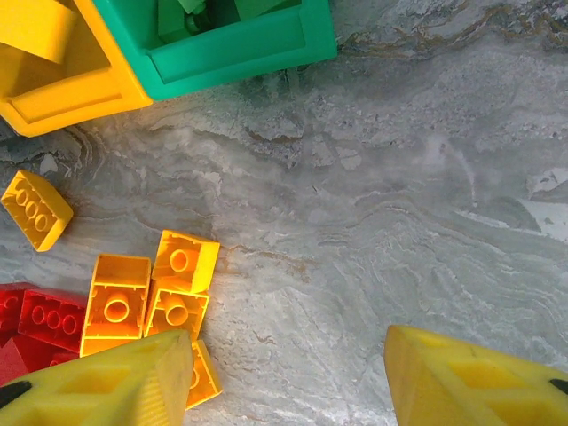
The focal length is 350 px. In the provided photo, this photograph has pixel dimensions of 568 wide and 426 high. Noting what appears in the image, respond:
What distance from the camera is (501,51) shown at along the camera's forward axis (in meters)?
0.180

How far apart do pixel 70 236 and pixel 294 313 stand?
0.195 meters

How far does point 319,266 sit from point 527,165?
11.9 centimetres

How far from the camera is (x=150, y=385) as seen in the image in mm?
67

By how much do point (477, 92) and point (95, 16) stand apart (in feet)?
0.692

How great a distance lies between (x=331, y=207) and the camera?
0.669 ft

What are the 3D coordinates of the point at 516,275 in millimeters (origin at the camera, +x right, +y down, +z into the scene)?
(113, 30, 168)

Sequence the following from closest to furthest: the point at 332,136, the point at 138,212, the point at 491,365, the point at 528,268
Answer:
the point at 491,365 → the point at 528,268 → the point at 332,136 → the point at 138,212

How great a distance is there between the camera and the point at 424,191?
0.187 meters

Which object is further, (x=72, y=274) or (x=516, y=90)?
(x=72, y=274)

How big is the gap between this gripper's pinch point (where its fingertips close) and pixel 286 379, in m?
0.126

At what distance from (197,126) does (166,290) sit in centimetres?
11.4

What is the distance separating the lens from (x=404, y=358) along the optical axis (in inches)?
3.14

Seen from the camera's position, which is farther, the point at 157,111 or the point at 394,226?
the point at 157,111

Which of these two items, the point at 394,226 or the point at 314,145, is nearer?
the point at 394,226

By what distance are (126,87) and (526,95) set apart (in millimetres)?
227

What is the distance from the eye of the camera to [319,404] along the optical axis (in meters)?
0.194

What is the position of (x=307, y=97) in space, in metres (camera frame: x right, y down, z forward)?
(0.014, -0.073, 0.216)

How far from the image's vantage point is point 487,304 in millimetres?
171

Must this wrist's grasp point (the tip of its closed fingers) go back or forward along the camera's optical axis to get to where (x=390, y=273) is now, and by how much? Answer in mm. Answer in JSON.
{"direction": "forward", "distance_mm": 95}

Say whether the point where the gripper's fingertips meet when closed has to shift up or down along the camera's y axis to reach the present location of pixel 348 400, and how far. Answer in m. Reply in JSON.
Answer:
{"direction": "down", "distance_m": 0.067}

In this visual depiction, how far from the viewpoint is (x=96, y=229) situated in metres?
0.266

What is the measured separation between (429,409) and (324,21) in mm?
172

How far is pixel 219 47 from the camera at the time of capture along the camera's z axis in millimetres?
192

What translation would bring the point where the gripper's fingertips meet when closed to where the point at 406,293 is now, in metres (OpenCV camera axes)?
(0.064, 0.007, 0.091)

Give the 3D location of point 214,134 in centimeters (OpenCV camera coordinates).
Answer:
(-4.9, -5.4, 23.8)

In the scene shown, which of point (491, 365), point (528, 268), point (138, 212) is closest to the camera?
point (491, 365)
